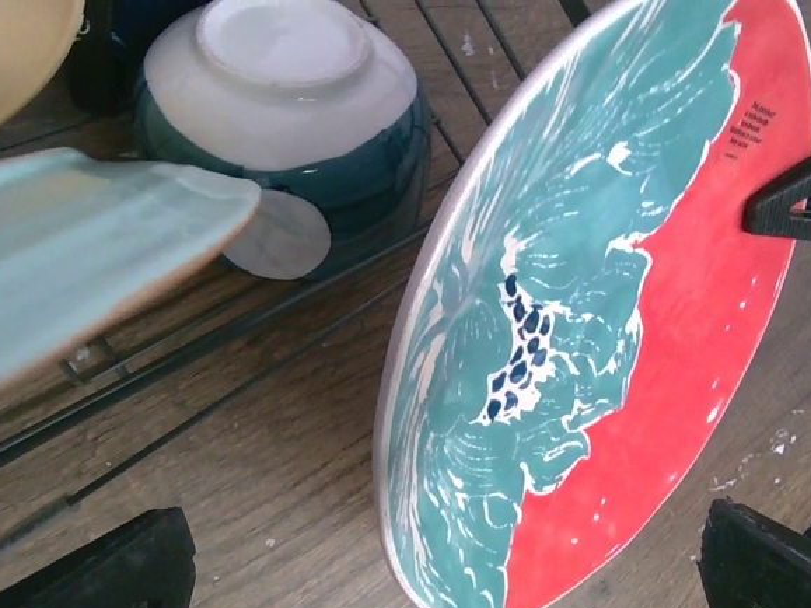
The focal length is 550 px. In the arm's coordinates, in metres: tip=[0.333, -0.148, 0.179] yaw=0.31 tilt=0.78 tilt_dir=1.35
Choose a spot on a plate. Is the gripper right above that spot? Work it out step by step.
Plate: at (591, 297)
Where the gripper would land: (379, 523)
Error right in the image ~ 0.072 m
Error up in the image ~ 0.065 m
Image right, in the arm's axes = (cos(yaw), sin(yaw)) = (cos(0.31), sin(0.31)) = (0.952, 0.305)
Image up, in the arm's axes = (-sin(yaw), cos(yaw)) = (-0.305, 0.952)
Move = error right * image right + error up * image up = 0.072 * (0.952, 0.305) + 0.065 * (-0.305, 0.952) = (0.049, 0.084) m
Goal = tip + move = (0.333, -0.148) + (0.049, 0.084) = (0.382, -0.064) m
Distance to move = sqrt(0.049**2 + 0.084**2) = 0.097 m
Lined up (within 0.02 m)? 0.097 >= 0.02, so no
